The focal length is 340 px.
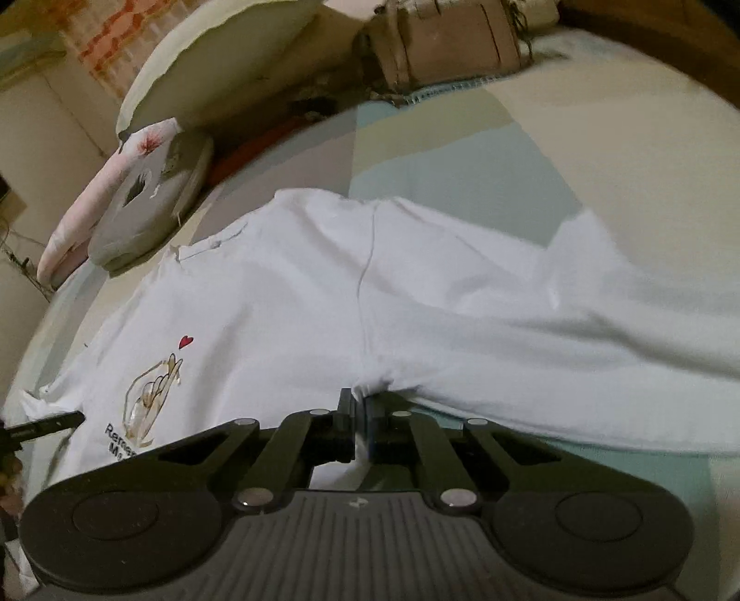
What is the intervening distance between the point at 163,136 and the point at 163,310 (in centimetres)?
50.7

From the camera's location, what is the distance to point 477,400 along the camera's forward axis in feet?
0.422

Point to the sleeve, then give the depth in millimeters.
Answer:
(601, 351), 114 millimeters

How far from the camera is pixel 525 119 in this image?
254 mm

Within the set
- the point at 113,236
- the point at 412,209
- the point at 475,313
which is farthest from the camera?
the point at 113,236

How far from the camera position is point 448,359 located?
0.137m

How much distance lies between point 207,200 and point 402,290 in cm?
44.3

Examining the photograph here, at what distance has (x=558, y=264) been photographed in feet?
0.454

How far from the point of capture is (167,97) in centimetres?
40.3

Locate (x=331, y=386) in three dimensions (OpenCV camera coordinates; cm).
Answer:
(-1.2, 3.3, 15.6)

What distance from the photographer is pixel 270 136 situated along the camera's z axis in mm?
539

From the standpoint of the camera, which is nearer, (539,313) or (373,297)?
(539,313)

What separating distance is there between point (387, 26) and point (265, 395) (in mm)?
482

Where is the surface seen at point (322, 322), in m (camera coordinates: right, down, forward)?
(-0.020, 0.004, 0.192)

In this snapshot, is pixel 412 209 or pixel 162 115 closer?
pixel 412 209

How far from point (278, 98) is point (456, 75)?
0.337m

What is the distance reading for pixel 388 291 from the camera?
186mm

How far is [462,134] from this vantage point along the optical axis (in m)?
0.278
